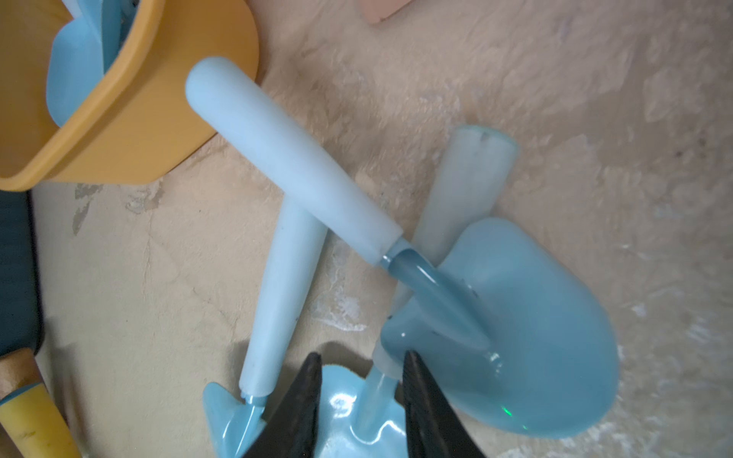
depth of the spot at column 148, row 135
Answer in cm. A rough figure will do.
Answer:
13
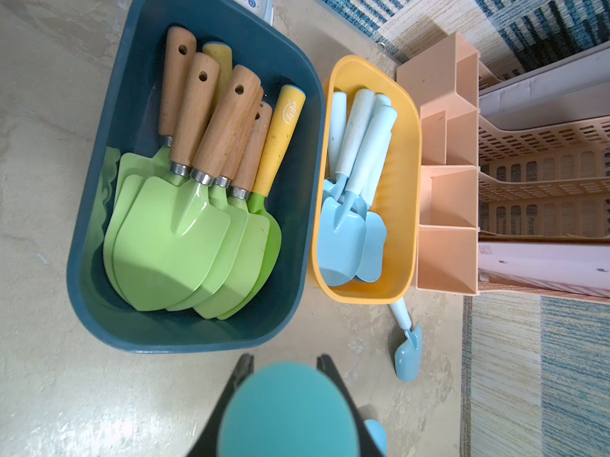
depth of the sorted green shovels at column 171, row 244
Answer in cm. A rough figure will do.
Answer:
20
